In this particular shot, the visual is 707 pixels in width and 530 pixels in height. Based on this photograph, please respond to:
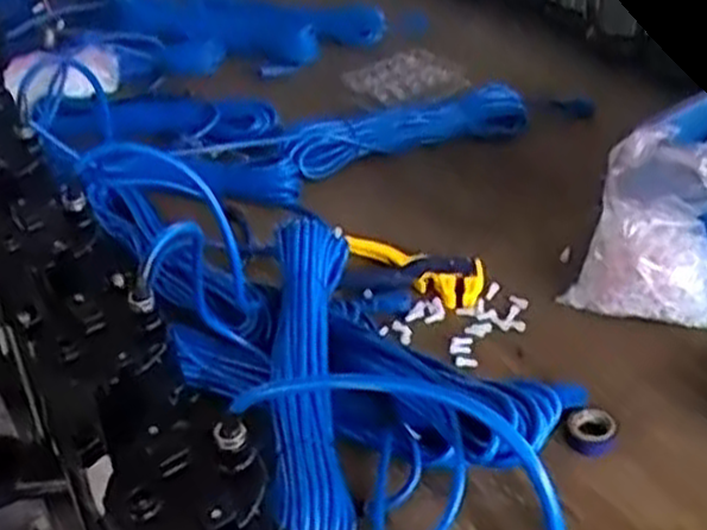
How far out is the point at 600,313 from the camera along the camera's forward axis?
952 mm

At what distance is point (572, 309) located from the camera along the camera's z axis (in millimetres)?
962

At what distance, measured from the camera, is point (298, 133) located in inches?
47.63

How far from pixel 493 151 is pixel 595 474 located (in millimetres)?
672

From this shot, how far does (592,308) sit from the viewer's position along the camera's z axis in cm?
95.0

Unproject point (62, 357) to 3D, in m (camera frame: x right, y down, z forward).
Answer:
(-0.186, 0.059, 0.572)

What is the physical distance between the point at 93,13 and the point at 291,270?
0.990 m

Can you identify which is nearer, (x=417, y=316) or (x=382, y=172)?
(x=417, y=316)

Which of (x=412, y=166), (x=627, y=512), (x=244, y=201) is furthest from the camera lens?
(x=412, y=166)

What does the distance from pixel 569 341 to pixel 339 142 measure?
466 mm

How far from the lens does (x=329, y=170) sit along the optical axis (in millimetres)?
1211

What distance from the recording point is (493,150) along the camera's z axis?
4.391 feet

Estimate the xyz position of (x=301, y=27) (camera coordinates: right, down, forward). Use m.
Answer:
(-0.092, -0.417, 1.564)

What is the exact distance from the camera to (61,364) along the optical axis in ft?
1.873

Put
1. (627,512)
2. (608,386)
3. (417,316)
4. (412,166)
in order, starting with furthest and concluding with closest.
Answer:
(412,166) → (417,316) → (608,386) → (627,512)

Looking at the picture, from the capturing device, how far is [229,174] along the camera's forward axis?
1199 mm

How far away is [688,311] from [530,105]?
533 millimetres

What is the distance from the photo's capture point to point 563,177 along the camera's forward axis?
1.349m

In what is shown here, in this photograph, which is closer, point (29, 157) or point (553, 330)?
point (29, 157)

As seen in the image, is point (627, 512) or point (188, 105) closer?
point (627, 512)

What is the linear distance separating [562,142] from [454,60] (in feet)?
0.988

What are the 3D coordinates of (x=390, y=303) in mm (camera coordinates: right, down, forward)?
(40, 42, 976)

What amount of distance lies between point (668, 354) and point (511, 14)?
2.922ft
